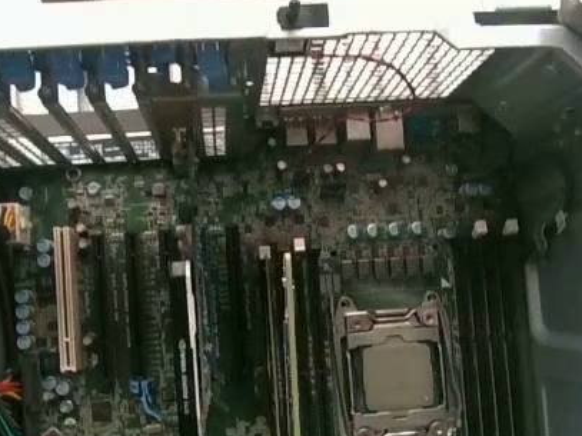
sensor-to-CPU socket @ (393, 376) distance (millimeters)	345
the spot at (30, 308) minus the spot at (236, 59) depth (millimeters)	78
measured depth of the spot at (298, 249) (millimeters)	339
